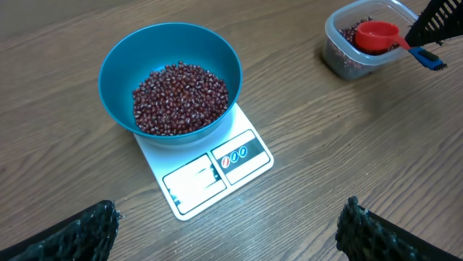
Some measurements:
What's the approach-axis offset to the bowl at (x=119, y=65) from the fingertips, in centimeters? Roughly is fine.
approx. 23 cm
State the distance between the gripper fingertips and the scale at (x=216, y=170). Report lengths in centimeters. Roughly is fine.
approx. 22 cm
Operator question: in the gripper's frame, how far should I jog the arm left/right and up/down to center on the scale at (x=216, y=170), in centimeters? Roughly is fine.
left by 2 cm, then down by 11 cm
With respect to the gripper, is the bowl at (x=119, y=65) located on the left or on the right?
left
